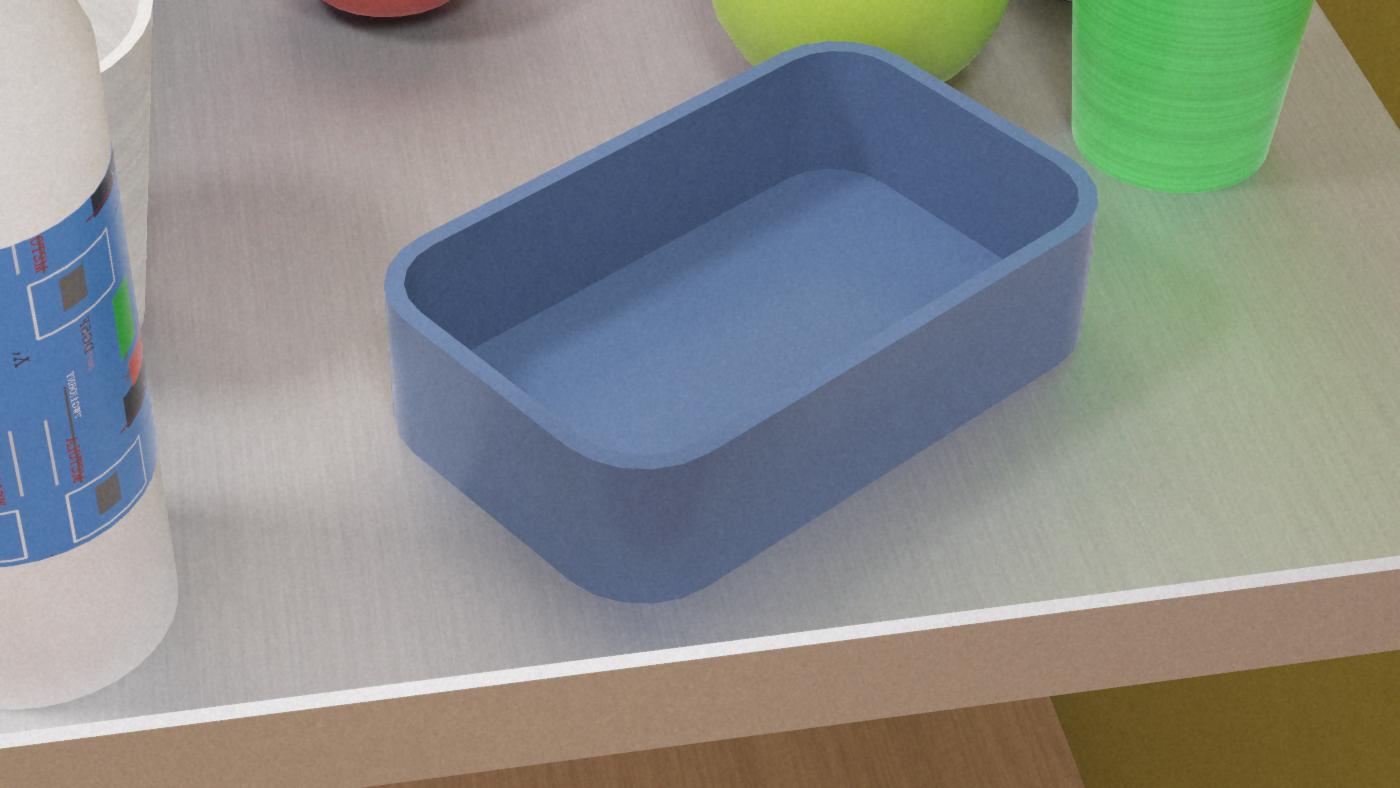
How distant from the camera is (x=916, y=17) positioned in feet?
2.25

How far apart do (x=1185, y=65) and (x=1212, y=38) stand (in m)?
0.01

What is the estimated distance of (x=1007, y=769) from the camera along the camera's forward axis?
66.94 inches

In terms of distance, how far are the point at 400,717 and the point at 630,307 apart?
130mm

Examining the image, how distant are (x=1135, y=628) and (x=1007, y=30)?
0.710 ft

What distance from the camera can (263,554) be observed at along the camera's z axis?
60.1 centimetres

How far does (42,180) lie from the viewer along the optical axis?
0.49 m

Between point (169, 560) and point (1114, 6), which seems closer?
point (169, 560)

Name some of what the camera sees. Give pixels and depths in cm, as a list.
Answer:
- tray (734, 310): 66.1 cm

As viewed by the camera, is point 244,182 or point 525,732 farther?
point 244,182

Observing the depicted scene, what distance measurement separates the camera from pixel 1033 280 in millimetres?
625

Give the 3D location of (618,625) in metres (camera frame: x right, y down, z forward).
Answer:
(-0.017, 0.049, 0.586)

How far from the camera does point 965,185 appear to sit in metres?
0.68

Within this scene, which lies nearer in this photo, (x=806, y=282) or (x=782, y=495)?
(x=782, y=495)

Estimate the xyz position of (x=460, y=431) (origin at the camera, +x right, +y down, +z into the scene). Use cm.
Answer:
(-5.2, 0.8, 60.4)

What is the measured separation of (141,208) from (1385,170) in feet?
1.02

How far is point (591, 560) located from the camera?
0.59 metres

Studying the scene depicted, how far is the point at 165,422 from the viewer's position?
24.91 inches
